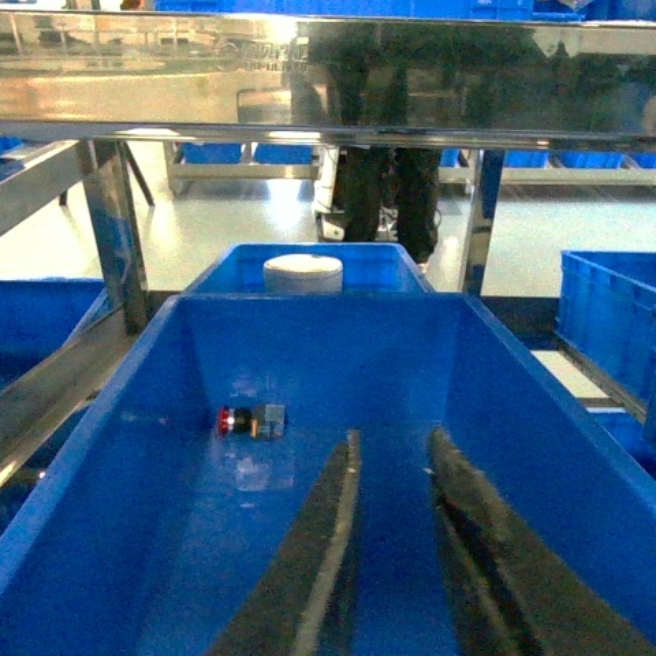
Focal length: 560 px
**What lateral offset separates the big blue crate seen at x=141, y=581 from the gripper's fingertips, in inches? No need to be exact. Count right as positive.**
-7

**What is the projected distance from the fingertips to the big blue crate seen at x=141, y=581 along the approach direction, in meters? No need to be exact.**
0.21

